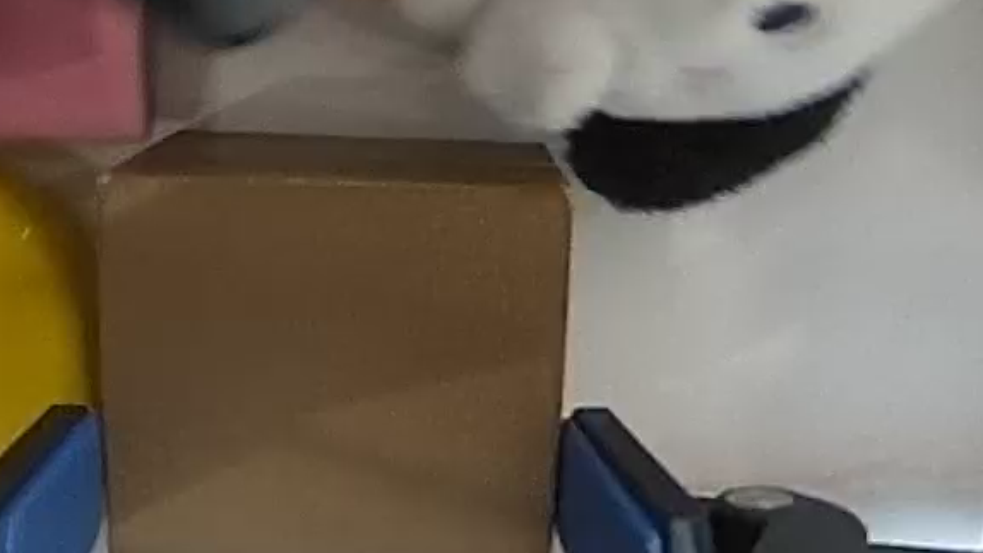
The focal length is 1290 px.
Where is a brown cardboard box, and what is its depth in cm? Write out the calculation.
Position in the image: (334, 375)
Endpoints: (95, 375), (562, 393)
Span in the image = sqrt((562 - 95)**2 + (393 - 375)**2) = 467 px
True span ~ 4.9 cm
Distance = focal length * true span / span in the image = 1290 * 4.9 / 467 = 13.5 cm
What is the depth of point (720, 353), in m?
0.213
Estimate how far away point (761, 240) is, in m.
0.210
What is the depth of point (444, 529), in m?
0.125
